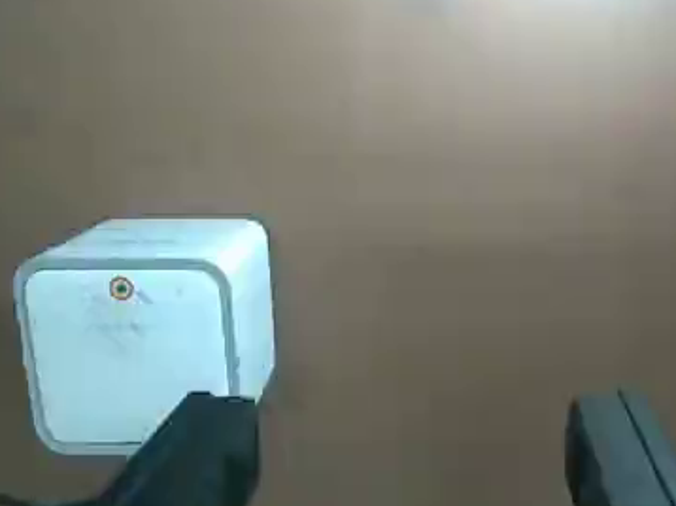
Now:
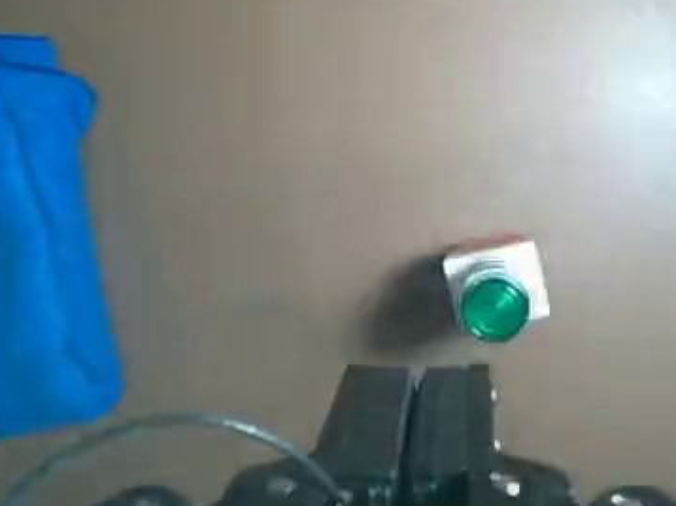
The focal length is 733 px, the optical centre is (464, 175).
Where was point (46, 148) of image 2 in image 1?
out of view
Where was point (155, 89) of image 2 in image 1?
out of view
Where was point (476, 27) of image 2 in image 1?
out of view
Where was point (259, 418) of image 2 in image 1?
out of view
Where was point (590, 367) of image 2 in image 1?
out of view
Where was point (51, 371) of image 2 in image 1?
out of view
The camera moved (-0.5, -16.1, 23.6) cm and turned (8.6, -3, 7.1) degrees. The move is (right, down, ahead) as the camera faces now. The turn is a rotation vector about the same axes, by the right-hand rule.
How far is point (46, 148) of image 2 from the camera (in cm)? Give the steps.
Same point in image 1: out of view, so can't triangulate
Estimated depth ≈ 31.6 cm
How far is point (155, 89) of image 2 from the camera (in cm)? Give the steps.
Same point in image 1: out of view, so can't triangulate
Estimated depth ≈ 33.3 cm
